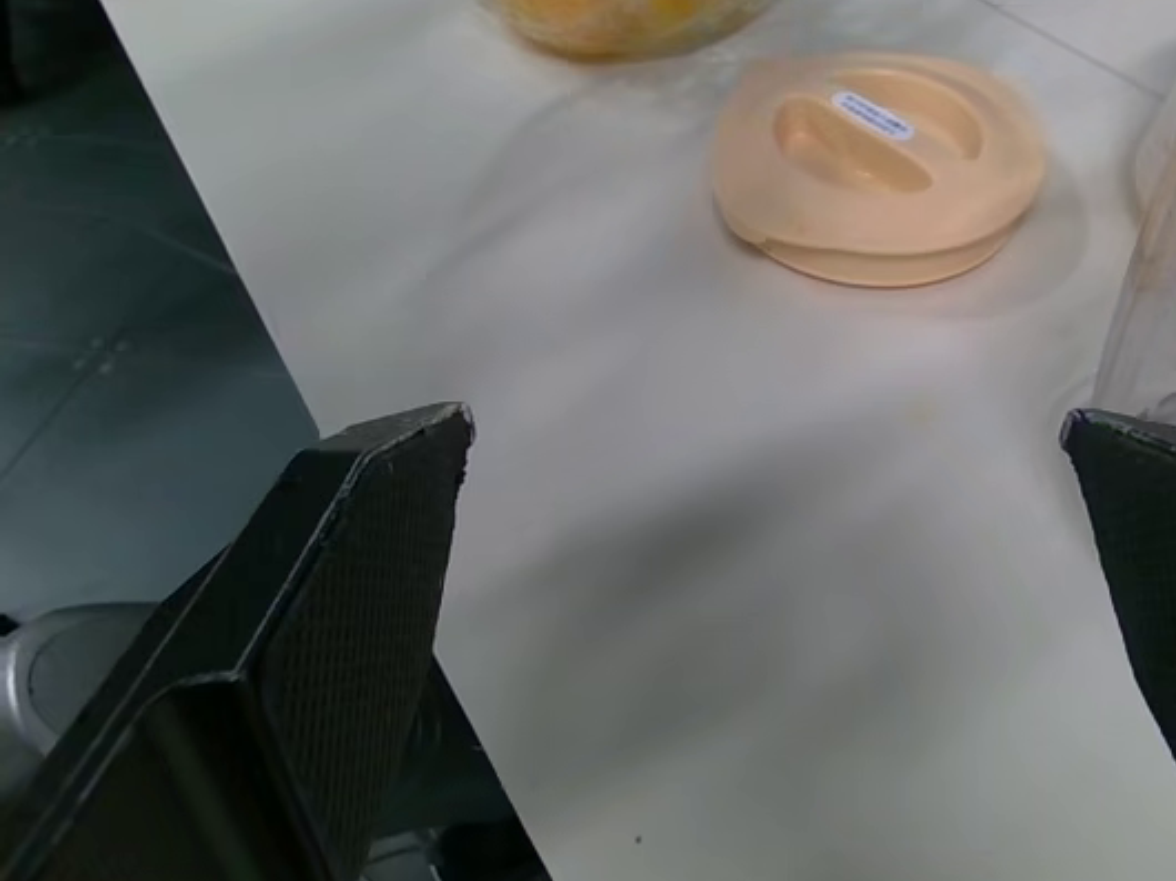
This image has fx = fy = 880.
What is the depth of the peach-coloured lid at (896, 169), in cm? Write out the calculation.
Actual size ~ 13.0 cm
Endpoints: (713, 169), (1043, 169)
Apparent size = 1043 - 713 = 330 px
Depth = focal length * actual size / apparent size = 880 * 13.0 / 330 = 34.7 cm
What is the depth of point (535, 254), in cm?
35.4
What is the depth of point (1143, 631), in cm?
8.4
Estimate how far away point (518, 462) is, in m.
0.289
